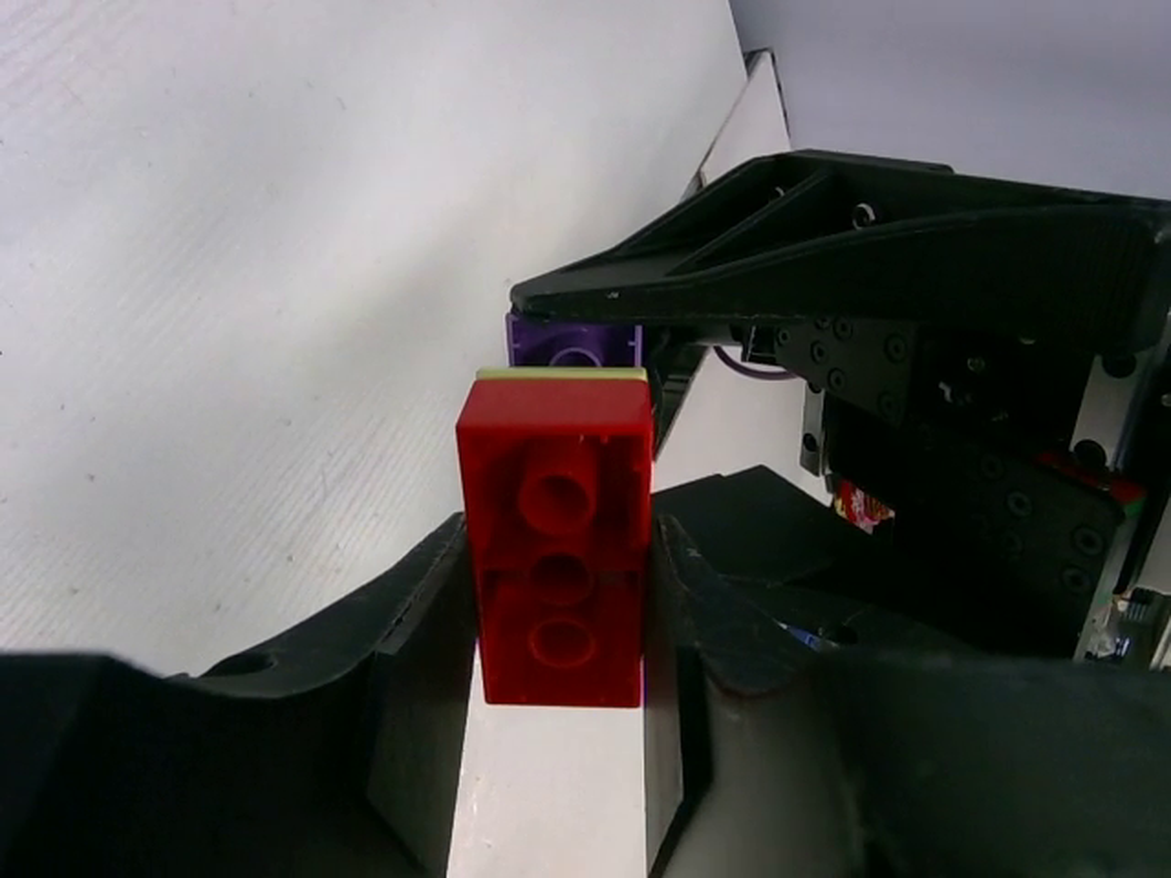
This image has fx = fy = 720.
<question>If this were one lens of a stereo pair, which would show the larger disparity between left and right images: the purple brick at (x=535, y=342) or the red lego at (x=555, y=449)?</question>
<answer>The red lego.</answer>
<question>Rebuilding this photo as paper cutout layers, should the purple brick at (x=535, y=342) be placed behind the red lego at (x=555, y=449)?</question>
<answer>Yes.</answer>
